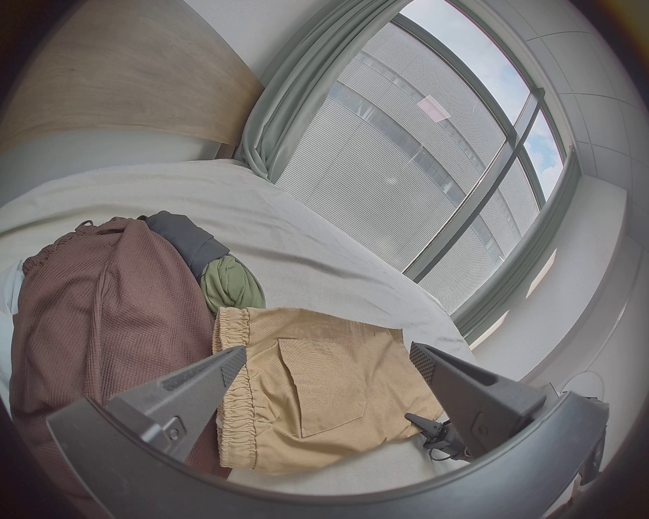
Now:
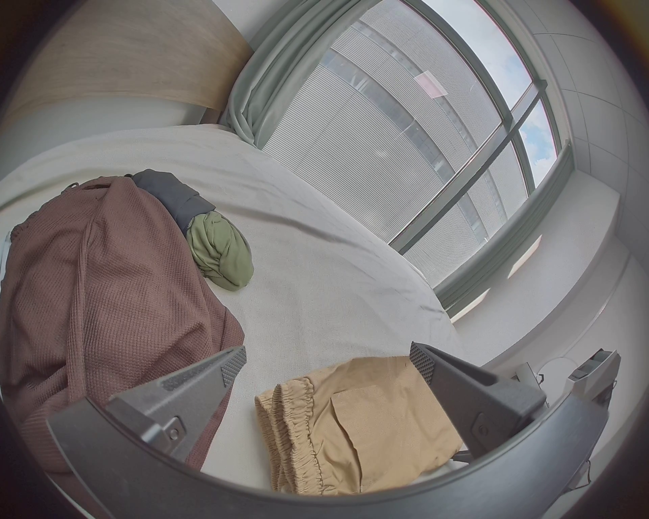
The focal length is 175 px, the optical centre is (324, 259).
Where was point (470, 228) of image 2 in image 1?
[484, 248]
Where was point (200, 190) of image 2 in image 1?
[214, 231]
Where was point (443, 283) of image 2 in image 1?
[460, 309]
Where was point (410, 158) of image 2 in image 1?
[420, 186]
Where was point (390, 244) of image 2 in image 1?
[405, 273]
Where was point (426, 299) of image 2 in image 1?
[443, 329]
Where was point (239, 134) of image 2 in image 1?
[253, 169]
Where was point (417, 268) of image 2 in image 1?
[433, 295]
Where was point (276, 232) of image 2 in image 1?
[290, 272]
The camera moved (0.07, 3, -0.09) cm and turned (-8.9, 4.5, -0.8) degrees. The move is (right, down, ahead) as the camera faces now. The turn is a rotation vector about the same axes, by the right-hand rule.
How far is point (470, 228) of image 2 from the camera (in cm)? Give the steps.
Match in image 1: (484, 248)
Lens distortion: too large to triangulate
Estimated depth: about 130.7 cm
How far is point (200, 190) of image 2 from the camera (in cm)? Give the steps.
Match in image 1: (214, 231)
Lens distortion: too large to triangulate
Estimated depth: about 31.3 cm
